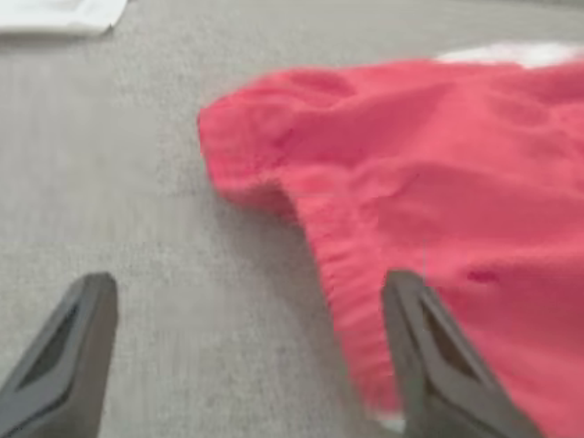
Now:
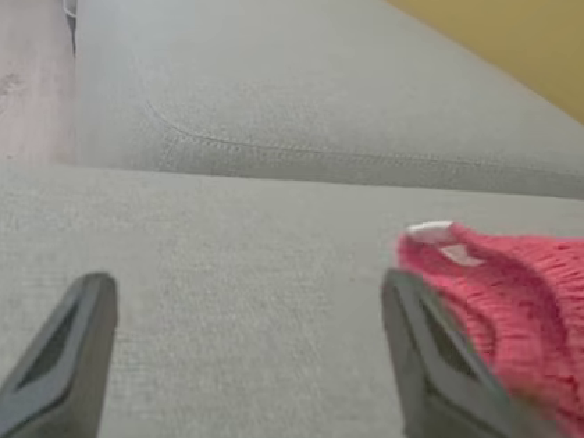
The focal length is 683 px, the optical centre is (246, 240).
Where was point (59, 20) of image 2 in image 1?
out of view
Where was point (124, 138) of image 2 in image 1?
out of view
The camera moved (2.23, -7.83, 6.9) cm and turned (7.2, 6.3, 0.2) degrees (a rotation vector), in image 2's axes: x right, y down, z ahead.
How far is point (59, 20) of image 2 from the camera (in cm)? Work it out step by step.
In image 1: out of view, so can't triangulate
Depth ~ 202.0 cm
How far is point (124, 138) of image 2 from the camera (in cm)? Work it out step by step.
In image 1: out of view, so can't triangulate
Depth ~ 62.9 cm
